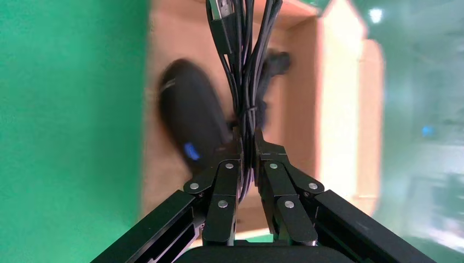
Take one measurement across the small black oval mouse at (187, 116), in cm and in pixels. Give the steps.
True span ~ 5.8 cm
Endpoints: (166, 128), (218, 99)
Span in the image = sqrt((218 - 166)**2 + (128 - 99)**2) = 60 px
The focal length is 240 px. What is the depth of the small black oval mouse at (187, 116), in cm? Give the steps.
Distance = focal length * true span / span in the image = 240 * 5.8 / 60 = 23.2 cm
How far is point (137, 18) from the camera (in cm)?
21.4
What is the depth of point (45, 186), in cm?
18.4
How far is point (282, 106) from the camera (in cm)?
30.0
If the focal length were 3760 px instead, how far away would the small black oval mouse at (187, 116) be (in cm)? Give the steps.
Distance = focal length * true span / span in the image = 3760 * 5.8 / 60 = 363.5 cm
